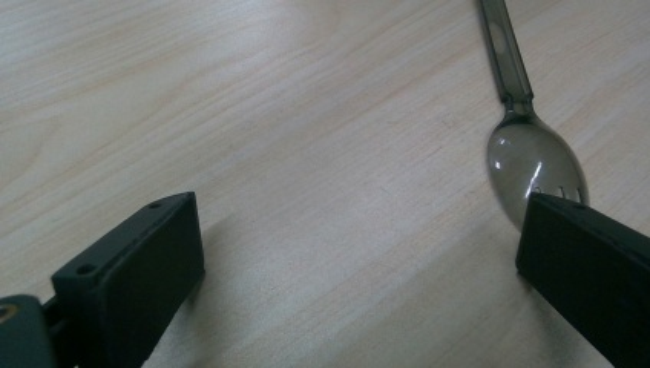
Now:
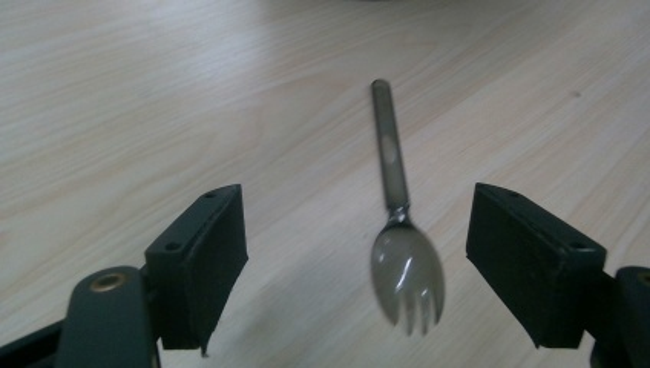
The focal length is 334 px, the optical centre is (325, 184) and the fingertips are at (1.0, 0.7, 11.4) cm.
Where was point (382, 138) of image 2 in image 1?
[489, 25]
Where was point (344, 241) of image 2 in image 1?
[451, 136]
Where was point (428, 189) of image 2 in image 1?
[553, 82]
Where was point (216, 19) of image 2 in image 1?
out of view
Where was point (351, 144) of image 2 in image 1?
[450, 32]
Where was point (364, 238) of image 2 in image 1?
[475, 134]
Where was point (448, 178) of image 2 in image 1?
[578, 71]
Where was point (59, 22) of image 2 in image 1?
out of view
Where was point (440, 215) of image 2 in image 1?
[571, 112]
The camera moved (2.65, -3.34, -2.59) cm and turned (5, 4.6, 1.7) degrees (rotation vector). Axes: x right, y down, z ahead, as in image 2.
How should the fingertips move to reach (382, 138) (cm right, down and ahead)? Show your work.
Same point in image 1: (489, 25)
Lens distortion: small
Without the rotation = (489, 25) rotated by (-5, -4.6, -1.7) degrees = (448, 60)
Shift in y = 60 - 138 = -78 px
Pixels from centre = 60 - 184 = -124 px
Depth = (focal length * move down - pixels from centre * move ahead) / shift = (334 * (-3.34) - (-124) * (-2.59)) / (-78) = (-1115.56 - 321.16) / (-78) = -1436.72 / (-78) = 18.4 cm
Right of the camera = (x - centre x) * depth / focal length = (382 - 325) * 18.4 / 334 = 3.1 cm
Down from the camera = (y - centre y) * depth / focal length = (138 - 184) * 18.4 / 334 = -2.5 cm
From the fingertips = (right, down, depth) - fingertips = (3.1, -2.5, 18.4) - (1.0, 0.7, 11.4) = (2.1, -3.2, 7.0) cm
Is that point where the fingertips would close? no
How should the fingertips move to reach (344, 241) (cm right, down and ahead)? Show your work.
Same point in image 1: (451, 136)
Lens distortion: small
Without the rotation = (451, 136) rotated by (-5, -4.6, -1.7) degrees = (419, 163)
Shift in y = 163 - 241 = -78 px
Pixels from centre = 163 - 184 = -21 px
Depth = (focal length * move down - pixels from centre * move ahead) / shift = (334 * (-3.34) - (-21) * (-2.59)) / (-78) = (-1115.56 - 54.39) / (-78) = -1169.95 / (-78) = 15.0 cm
Right of the camera = (x - centre x) * depth / focal length = (344 - 325) * 15.0 / 334 = 0.9 cm
Down from the camera = (y - centre y) * depth / focal length = (241 - 184) * 15.0 / 334 = 2.6 cm
From the fingertips = (right, down, depth) - fingertips = (0.9, 2.6, 15.0) - (1.0, 0.7, 11.4) = (-0.1, 1.9, 3.6) cm
Is that point where the fingertips would close? no
